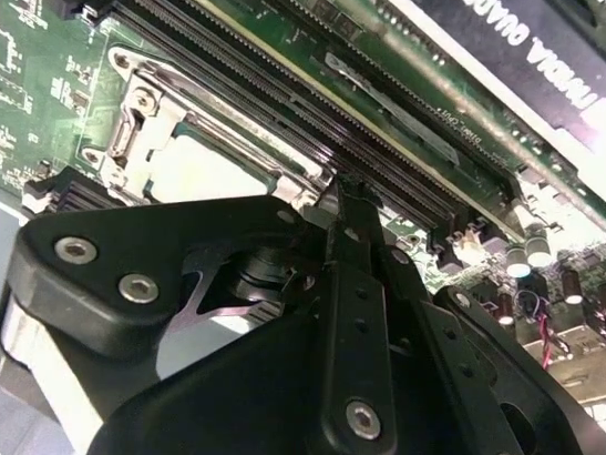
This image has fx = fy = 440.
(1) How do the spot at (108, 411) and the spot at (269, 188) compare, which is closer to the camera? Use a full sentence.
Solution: The spot at (108, 411) and the spot at (269, 188) differ in depth, and the closer of them is the spot at (108, 411).
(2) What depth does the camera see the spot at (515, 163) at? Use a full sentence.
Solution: Looking through the camera, the spot at (515, 163) is about 14.0 centimeters away.
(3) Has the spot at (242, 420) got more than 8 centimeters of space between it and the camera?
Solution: No
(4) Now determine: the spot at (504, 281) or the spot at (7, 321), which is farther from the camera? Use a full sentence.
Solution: Checking the spot at (504, 281) against the spot at (7, 321), the farther from the camera turns out to be the spot at (504, 281).
